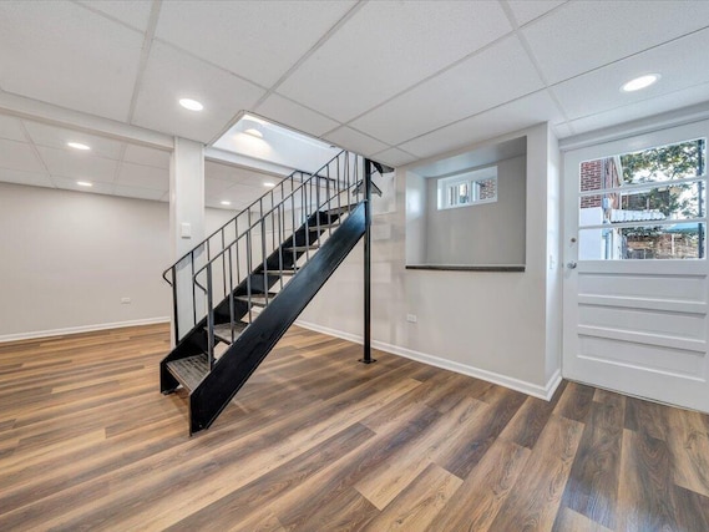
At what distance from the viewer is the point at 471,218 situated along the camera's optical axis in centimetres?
340

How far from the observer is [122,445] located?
1860 millimetres

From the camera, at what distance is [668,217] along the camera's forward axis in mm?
2260

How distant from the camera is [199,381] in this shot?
2.11m

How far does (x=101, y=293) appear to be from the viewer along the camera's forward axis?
16.8ft

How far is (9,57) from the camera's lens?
68.4 inches

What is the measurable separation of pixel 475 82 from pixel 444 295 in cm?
201

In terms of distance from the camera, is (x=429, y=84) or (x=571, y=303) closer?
(x=429, y=84)

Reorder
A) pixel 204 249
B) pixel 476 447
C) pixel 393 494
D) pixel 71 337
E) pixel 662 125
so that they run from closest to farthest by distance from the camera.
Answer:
pixel 393 494
pixel 476 447
pixel 662 125
pixel 204 249
pixel 71 337

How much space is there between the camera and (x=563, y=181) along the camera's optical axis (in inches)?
108

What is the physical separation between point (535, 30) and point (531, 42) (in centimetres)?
9

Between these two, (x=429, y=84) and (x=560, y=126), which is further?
(x=560, y=126)

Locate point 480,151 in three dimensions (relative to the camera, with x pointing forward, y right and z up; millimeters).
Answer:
(2864, 1276, 1158)

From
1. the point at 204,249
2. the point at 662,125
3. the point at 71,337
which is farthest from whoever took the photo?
the point at 71,337

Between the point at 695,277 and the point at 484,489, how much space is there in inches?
91.8

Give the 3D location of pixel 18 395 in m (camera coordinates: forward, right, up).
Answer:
(2.57, -2.97, -1.15)

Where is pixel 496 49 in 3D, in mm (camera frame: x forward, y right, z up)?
(1570, 790, 1202)

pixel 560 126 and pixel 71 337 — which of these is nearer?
pixel 560 126

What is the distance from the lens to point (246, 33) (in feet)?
4.96

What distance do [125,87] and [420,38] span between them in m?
2.03

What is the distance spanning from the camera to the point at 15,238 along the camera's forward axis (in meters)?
4.41

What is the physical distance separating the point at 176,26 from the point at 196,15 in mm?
158

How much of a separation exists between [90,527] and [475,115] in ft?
11.0
